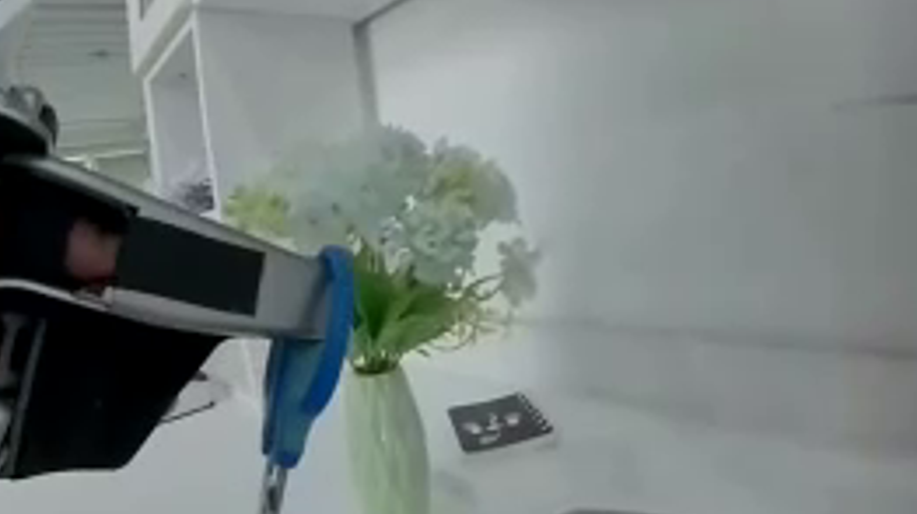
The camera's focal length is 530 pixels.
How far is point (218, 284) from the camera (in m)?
0.139
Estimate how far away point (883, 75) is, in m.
0.317
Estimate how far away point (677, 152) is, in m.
0.449
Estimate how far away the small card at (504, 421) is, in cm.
49.5
